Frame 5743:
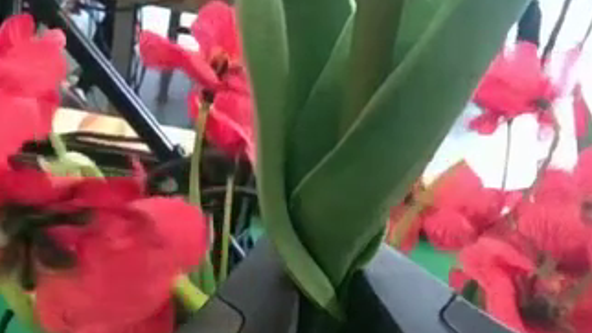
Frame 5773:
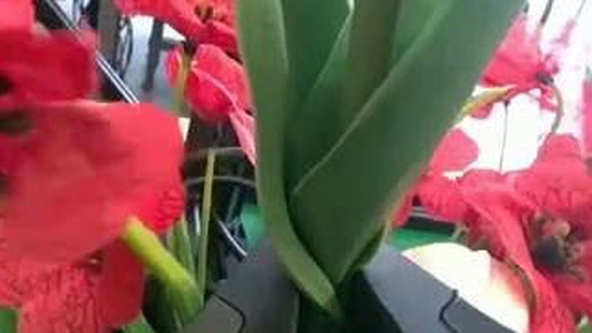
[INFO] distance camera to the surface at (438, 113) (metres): 0.082
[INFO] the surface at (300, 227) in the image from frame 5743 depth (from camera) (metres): 0.087
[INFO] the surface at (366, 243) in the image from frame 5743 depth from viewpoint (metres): 0.089
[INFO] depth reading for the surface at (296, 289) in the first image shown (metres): 0.080
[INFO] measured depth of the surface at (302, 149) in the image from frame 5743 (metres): 0.089
